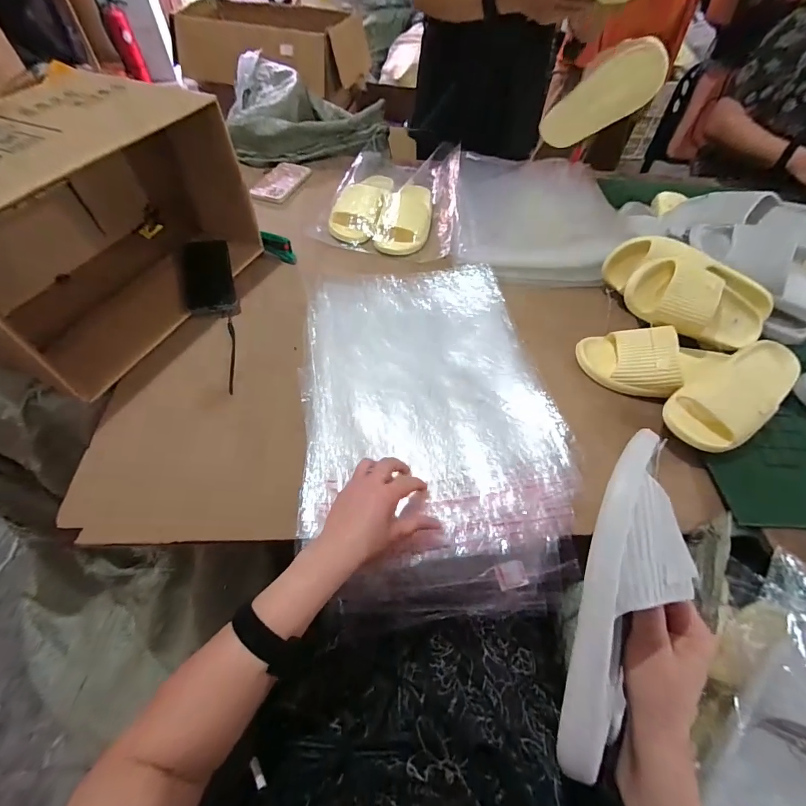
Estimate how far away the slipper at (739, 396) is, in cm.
58.0
